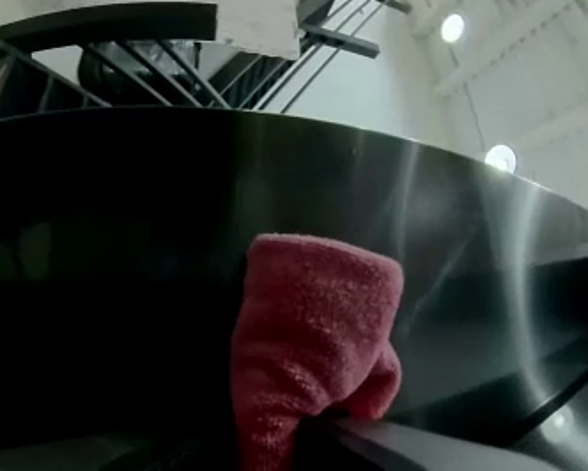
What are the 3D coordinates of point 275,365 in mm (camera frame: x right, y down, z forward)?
(-6, 45, 85)

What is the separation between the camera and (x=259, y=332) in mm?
91

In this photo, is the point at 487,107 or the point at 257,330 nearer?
the point at 257,330

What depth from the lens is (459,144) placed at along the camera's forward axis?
4.65 metres

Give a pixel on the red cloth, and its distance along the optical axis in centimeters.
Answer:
(303,358), 8.8 centimeters

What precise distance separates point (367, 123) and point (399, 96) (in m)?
1.03

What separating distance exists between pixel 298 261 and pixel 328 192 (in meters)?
0.05

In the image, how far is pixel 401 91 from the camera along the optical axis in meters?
4.28

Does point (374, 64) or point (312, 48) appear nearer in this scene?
point (312, 48)

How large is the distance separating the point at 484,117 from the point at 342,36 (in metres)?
3.11

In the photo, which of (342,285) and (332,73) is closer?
(342,285)

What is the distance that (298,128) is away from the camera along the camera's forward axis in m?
0.14

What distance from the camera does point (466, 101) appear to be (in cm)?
446.8

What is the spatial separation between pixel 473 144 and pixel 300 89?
3.59m

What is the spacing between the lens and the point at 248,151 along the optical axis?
12.6 cm

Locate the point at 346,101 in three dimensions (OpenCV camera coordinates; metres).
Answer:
(0.783, -1.970, 3.786)

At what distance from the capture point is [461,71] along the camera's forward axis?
13.866ft

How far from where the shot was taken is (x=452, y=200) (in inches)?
6.58
